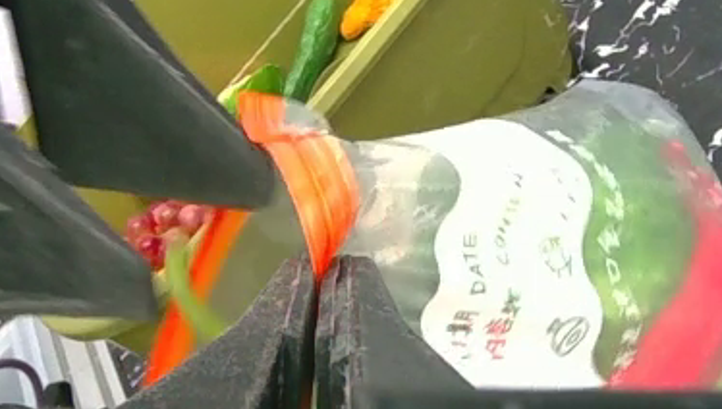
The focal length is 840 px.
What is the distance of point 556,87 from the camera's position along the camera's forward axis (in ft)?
1.823

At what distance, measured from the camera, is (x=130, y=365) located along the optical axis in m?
0.662

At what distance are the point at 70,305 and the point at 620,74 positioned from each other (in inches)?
17.69

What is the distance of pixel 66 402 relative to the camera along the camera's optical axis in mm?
662

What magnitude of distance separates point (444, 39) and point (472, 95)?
47 millimetres

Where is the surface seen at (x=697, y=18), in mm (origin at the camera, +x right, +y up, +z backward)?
(218, 121, -534)

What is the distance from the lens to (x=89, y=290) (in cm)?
17.0

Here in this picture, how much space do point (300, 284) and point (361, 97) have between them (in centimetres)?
31.5

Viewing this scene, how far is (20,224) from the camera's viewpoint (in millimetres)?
168

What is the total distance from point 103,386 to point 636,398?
677 mm

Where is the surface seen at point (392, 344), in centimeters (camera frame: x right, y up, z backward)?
(0.4, -1.7, -10.1)

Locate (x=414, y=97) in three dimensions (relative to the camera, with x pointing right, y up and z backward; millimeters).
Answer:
(30, 60, -462)

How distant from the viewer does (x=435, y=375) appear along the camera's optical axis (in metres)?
0.089

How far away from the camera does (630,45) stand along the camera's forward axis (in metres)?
0.553

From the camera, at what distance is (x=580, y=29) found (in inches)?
23.10

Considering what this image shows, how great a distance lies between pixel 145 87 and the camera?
21.6cm
